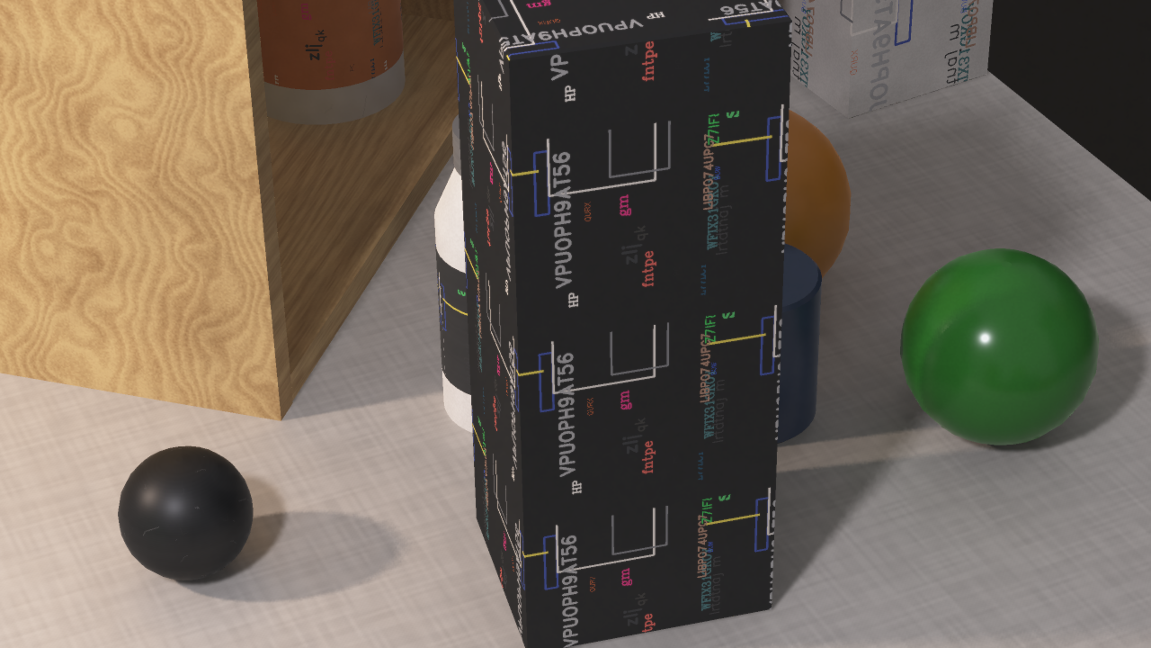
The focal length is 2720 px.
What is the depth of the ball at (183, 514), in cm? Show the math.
True span: about 3.9 cm
Endpoints: (138, 560), (232, 465)
Span in the image = sqrt((232 - 138)^2 + (560 - 465)^2) = 134 px
Depth = focal length * true span / span in the image = 2720 * 3.9 / 134 = 79.2 cm
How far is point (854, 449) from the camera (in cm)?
86.2
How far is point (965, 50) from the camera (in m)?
1.047
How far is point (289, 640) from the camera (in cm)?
79.0
